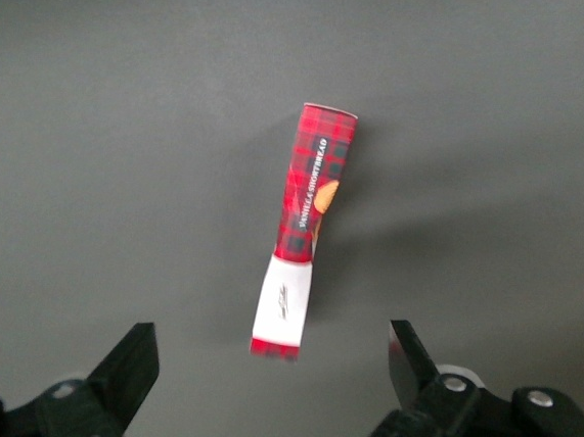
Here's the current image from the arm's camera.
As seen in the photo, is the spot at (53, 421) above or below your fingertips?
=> below
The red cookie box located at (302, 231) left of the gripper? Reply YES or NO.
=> NO
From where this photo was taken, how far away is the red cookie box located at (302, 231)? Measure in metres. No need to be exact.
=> about 0.30 metres
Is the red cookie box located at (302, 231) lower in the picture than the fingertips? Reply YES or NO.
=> NO
